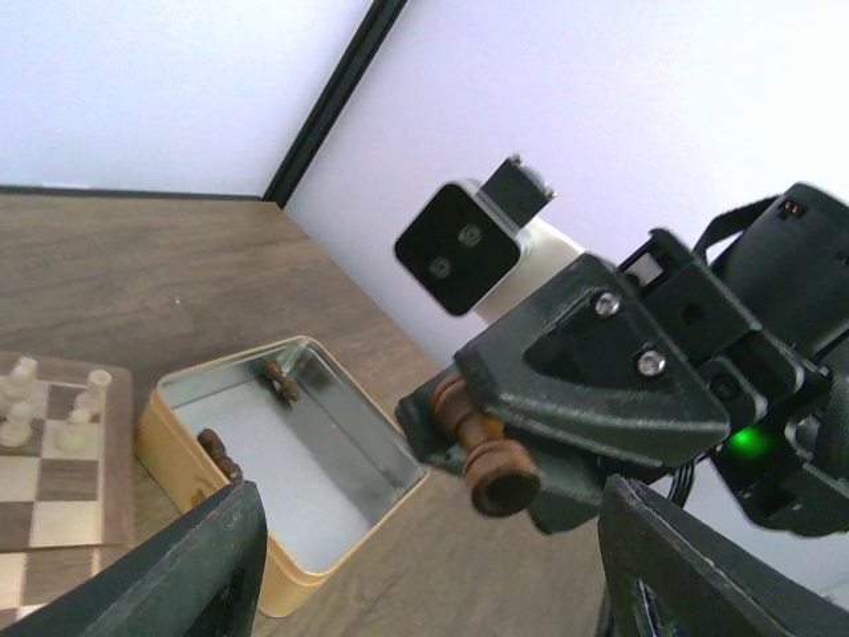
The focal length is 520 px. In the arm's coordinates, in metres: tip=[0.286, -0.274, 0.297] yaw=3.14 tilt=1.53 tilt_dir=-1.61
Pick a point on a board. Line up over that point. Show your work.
Board: pixel (66, 500)
Where the gripper would land: below the picture
Error right in the picture ≈ -0.083 m
Error up in the picture ≈ 0.151 m
Picture right, in the arm's axes = (cos(yaw), sin(yaw)) = (cos(3.14), sin(3.14)) = (-1.000, 0.002)
Picture up, in the arm's axes = (-sin(yaw), cos(yaw)) = (-0.002, -1.000)
Move = error right * picture right + error up * picture up = -0.083 * (-1.000, 0.002) + 0.151 * (-0.002, -1.000) = (0.083, -0.151) m
Goal = tip + move = (0.286, -0.274) + (0.083, -0.151) = (0.369, -0.425) m
Length of the move = sqrt(0.083^2 + (-0.151)^2) = 0.172 m
Already lined up (within 0.02 m)? 0.172 >= 0.02, so no
